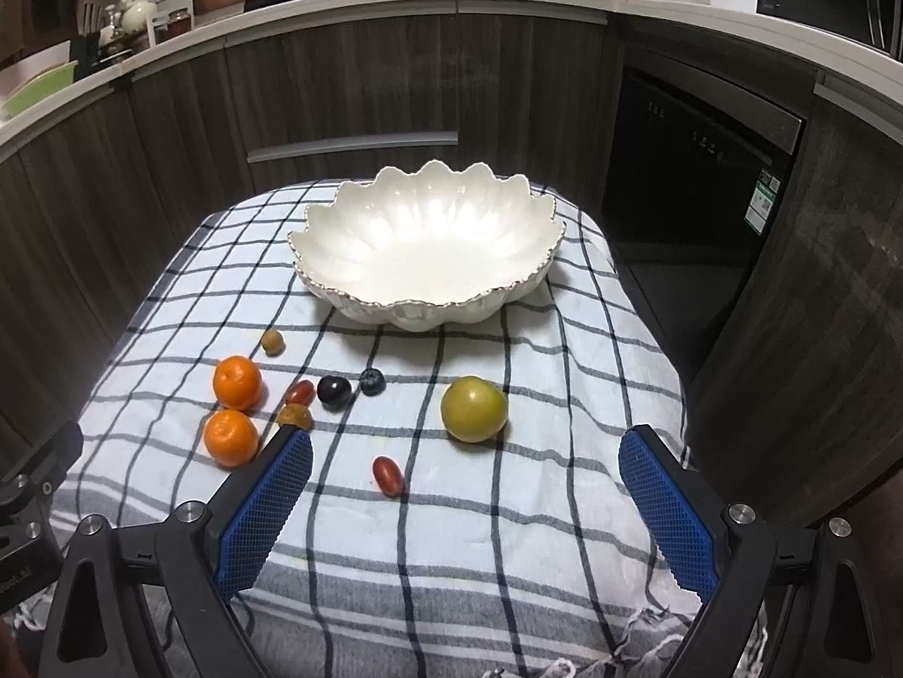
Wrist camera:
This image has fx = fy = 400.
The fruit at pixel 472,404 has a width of 0.05 m.
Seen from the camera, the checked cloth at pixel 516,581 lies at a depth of 0.20 m.
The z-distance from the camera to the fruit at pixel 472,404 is 0.27 m.
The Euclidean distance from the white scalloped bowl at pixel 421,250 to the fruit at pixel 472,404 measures 0.25 m.
